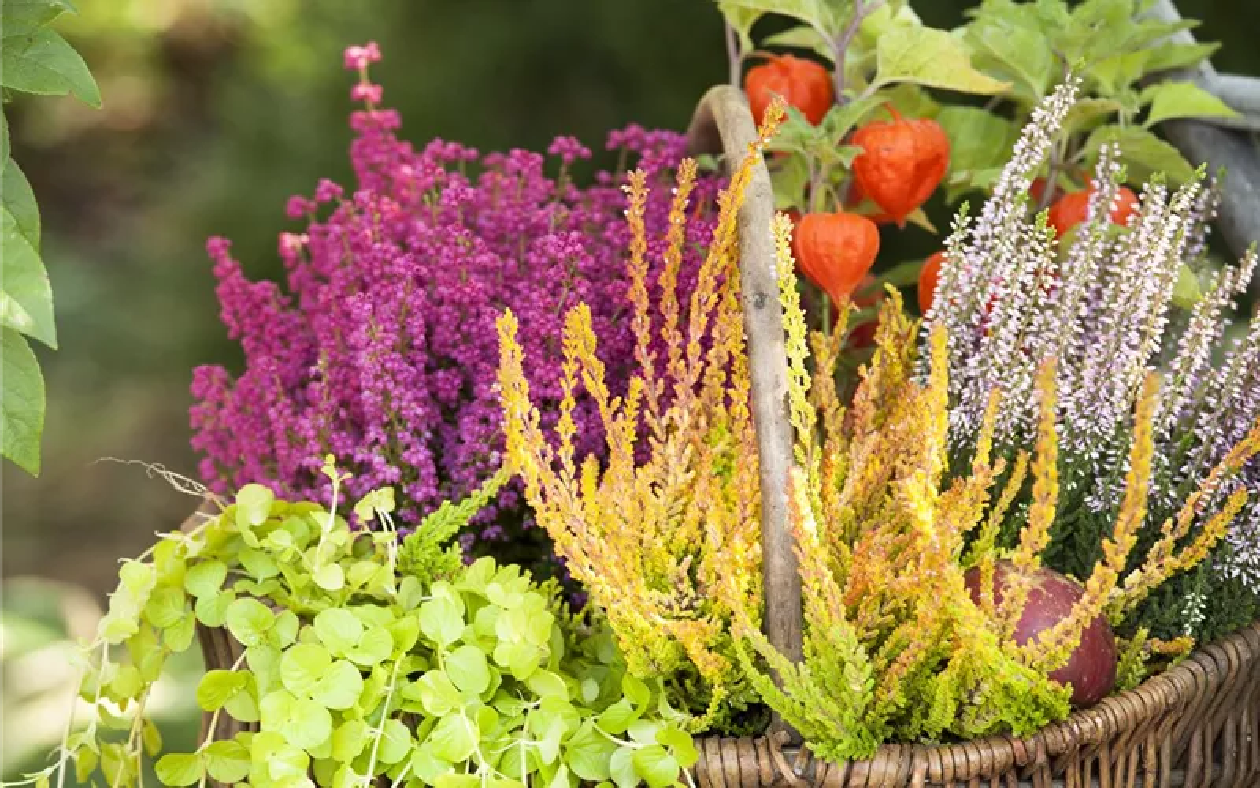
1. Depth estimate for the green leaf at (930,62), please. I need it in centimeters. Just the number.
92.2
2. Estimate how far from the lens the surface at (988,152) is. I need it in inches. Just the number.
39.7
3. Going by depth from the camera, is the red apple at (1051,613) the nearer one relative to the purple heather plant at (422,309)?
yes
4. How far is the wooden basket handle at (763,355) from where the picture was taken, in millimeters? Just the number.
766
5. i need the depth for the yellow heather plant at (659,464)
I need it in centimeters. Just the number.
78.8
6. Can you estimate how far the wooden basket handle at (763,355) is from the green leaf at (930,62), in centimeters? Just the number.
22.9
